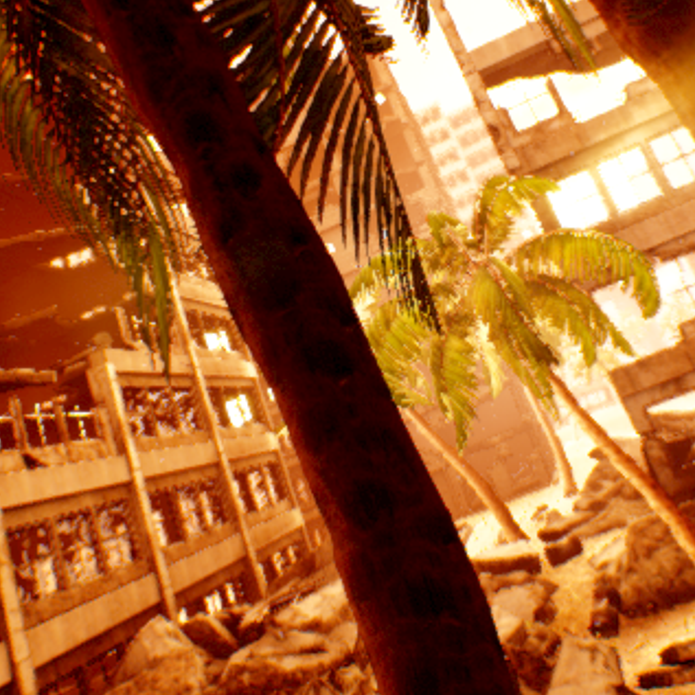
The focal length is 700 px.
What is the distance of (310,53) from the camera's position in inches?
120

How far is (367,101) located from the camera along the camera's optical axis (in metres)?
3.12

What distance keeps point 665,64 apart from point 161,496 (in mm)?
29825

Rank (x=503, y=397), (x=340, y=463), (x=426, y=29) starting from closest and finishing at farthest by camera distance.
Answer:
(x=340, y=463) < (x=426, y=29) < (x=503, y=397)

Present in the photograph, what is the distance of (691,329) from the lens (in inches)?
640

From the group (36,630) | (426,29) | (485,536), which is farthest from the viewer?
(485,536)

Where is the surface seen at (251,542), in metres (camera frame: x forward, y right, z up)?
(24.17, -2.99, -6.01)

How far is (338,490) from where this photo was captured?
1.20m

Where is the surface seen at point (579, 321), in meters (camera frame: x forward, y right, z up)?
(11.50, 3.89, 0.49)

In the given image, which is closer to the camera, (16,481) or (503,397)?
(16,481)

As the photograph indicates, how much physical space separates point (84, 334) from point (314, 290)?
27644 millimetres

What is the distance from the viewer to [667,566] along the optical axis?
47.6 ft

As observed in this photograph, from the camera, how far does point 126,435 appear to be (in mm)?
19769

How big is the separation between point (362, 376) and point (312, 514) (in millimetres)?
42048

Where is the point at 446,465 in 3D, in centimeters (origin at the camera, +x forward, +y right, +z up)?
(4019, 562, -623)

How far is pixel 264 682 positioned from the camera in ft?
45.3

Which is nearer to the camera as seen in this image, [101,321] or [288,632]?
[288,632]

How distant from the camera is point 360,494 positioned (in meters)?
1.20

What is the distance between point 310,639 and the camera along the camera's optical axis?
15.6m

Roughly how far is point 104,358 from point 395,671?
2019cm

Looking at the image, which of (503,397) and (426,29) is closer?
(426,29)

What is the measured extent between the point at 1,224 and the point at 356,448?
32.0 metres

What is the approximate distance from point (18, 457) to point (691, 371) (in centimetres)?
1521
